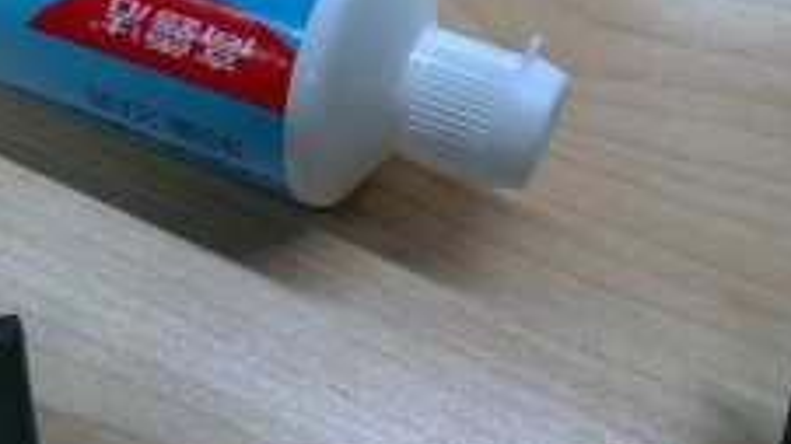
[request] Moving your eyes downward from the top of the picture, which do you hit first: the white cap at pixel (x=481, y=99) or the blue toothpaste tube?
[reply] The blue toothpaste tube.
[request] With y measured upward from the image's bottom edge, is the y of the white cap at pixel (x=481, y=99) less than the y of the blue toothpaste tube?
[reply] Yes.
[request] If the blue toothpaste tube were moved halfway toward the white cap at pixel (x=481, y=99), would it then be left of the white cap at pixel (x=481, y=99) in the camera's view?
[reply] Yes.
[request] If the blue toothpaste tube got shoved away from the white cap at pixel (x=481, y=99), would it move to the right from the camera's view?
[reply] No.
